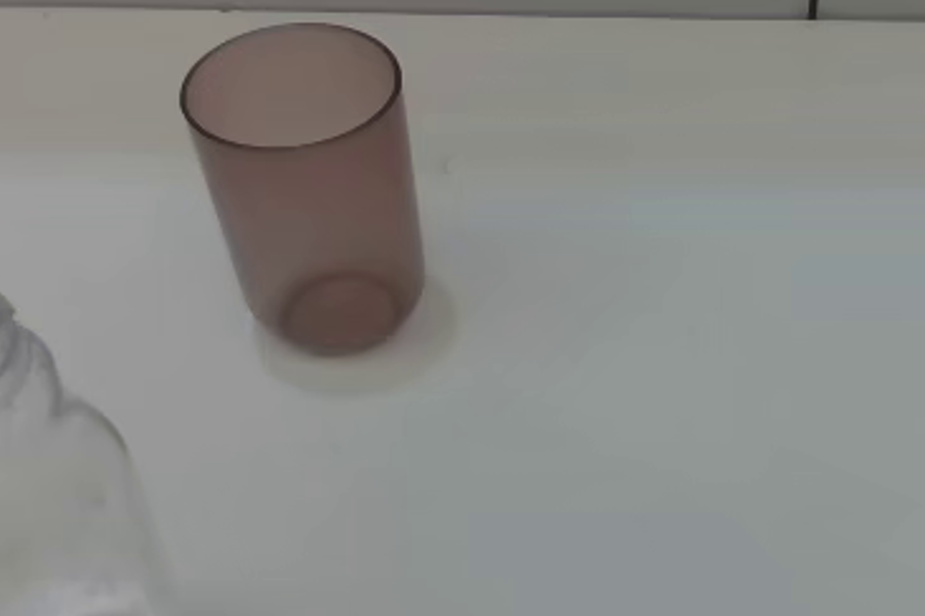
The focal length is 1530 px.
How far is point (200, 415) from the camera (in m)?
0.526
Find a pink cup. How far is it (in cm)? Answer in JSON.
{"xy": [309, 190], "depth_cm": 48.6}
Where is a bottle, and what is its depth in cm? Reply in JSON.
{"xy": [11, 526], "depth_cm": 35.3}
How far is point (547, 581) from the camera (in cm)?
47.2
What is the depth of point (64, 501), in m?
0.360
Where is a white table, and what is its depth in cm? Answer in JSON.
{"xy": [883, 526], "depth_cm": 48.3}
